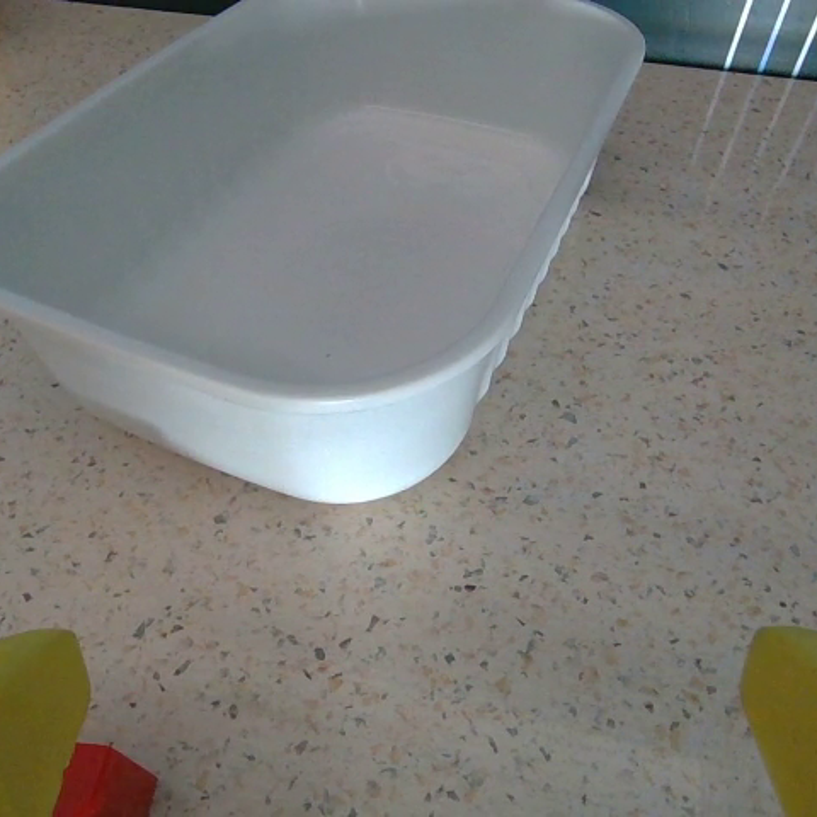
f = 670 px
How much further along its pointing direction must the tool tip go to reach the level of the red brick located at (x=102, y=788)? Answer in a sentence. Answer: The forward offset of the red brick located at (x=102, y=788) from the gripper's fingertips along the gripper's axis is 1.4 centimetres.
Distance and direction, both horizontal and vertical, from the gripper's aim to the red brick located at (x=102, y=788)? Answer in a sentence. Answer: To center the red brick located at (x=102, y=788) on the tool axis, the gripper moves 5.9 centimetres left and 4.9 centimetres down.
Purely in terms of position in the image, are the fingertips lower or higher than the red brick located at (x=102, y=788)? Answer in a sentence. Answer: The fingertips are higher in the image.
